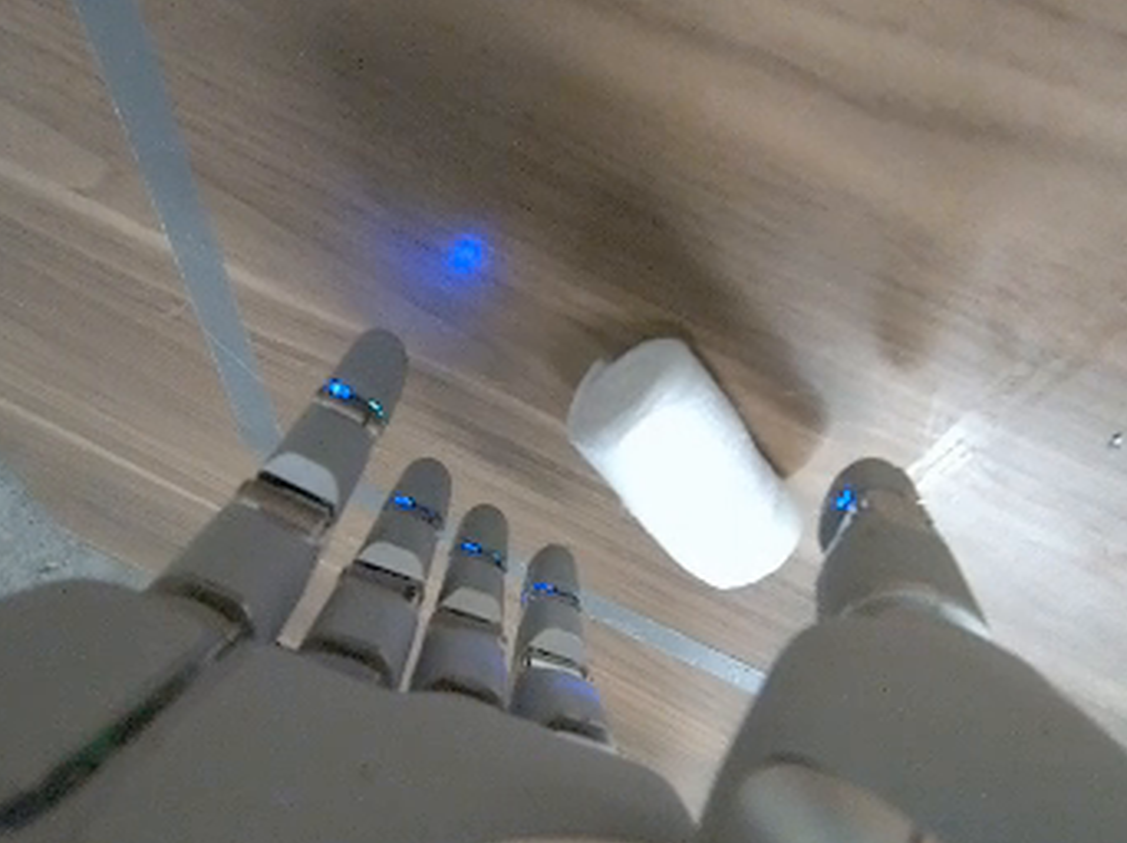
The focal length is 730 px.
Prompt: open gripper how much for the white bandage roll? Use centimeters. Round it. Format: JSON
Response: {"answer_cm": 3}

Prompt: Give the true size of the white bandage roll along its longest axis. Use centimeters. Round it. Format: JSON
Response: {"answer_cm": 6}

